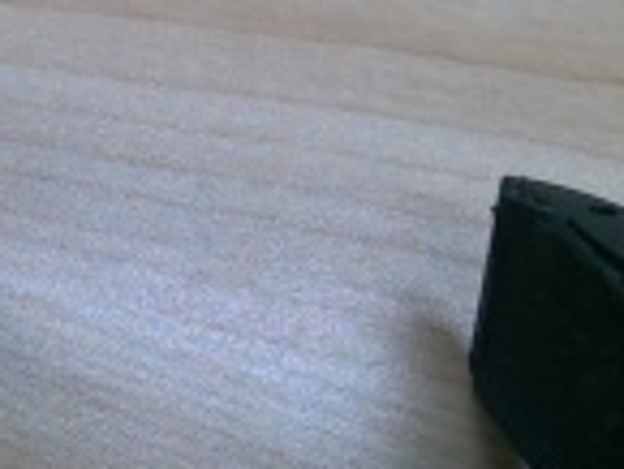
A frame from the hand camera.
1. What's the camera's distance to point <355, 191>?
12.1 cm
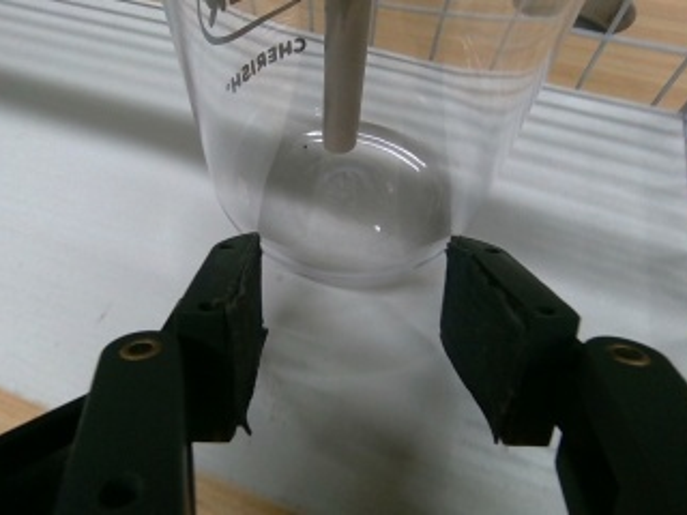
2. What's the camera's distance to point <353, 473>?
9.8 cm
